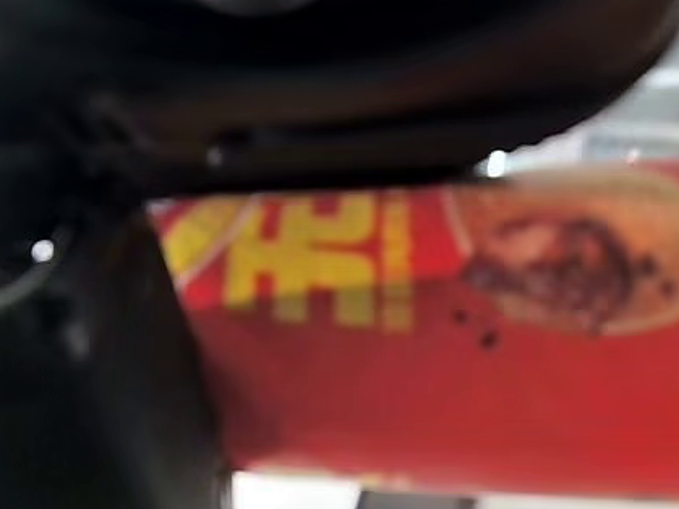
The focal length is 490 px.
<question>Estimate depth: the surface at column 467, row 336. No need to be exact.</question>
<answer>Roughly 8 cm.</answer>
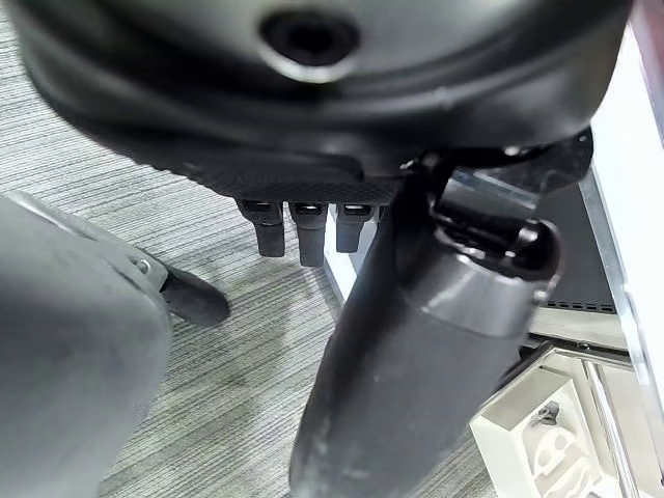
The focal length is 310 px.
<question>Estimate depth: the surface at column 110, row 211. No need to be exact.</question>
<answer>Roughly 53 cm.</answer>
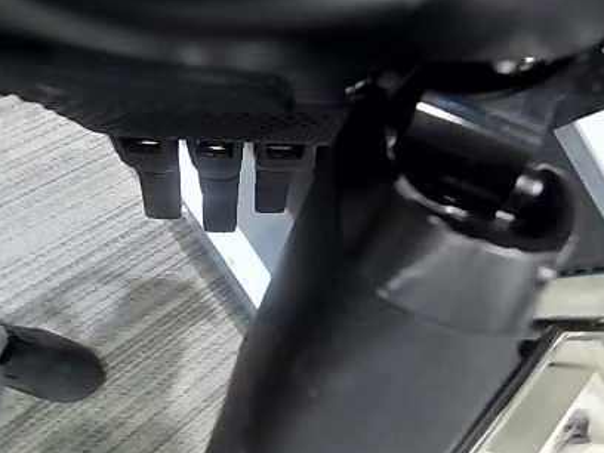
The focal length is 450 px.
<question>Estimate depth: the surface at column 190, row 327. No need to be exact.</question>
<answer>Roughly 63 cm.</answer>
